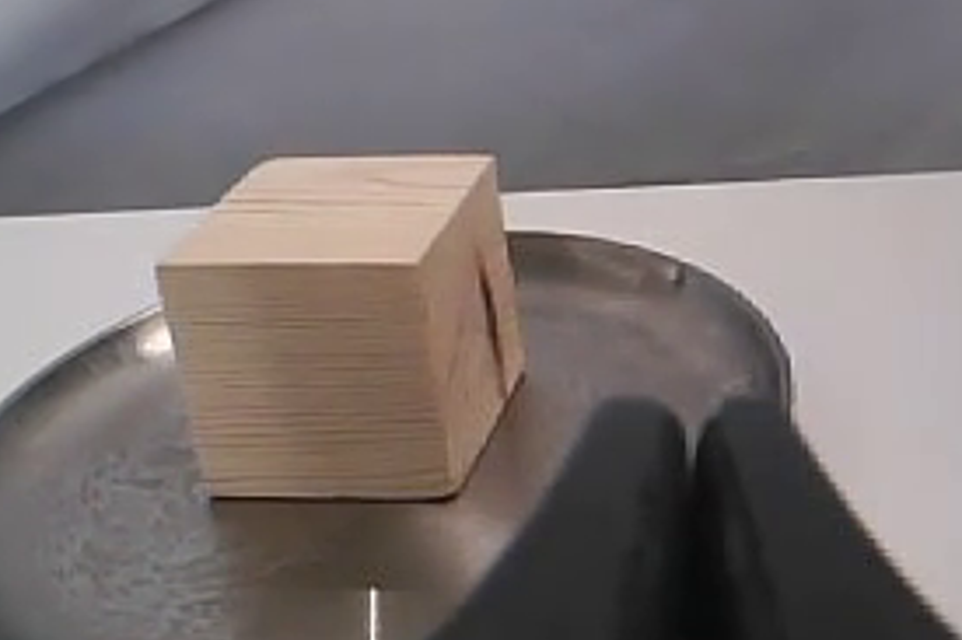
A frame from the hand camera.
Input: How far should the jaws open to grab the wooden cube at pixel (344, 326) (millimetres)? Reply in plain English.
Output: The wooden cube at pixel (344, 326) has a width of 112 mm.
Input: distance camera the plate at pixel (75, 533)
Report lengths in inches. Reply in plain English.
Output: Seen from the camera, the plate at pixel (75, 533) lies at a depth of 20.1 in.
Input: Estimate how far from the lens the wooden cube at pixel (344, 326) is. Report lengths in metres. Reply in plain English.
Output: The estimated depth of the wooden cube at pixel (344, 326) from the camera is 0.491 m.
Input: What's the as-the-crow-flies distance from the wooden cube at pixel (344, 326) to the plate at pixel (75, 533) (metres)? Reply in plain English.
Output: Between the wooden cube at pixel (344, 326) and the plate at pixel (75, 533), the distance is 0.106 m.
